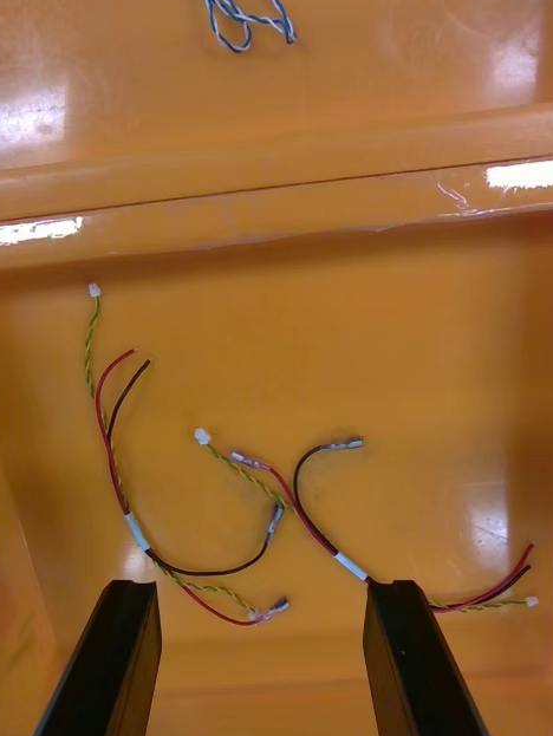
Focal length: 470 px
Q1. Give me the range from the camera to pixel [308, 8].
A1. Along the camera's viewing axis, pixel [308, 8] is 189mm out.

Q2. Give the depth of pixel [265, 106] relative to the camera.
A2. The camera's distance to pixel [265, 106] comes out to 199mm.

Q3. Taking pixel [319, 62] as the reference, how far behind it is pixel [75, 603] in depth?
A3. The range offset of pixel [75, 603] beyond pixel [319, 62] is 77mm.

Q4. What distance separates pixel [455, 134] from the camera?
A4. The image puts pixel [455, 134] at a depth of 144mm.

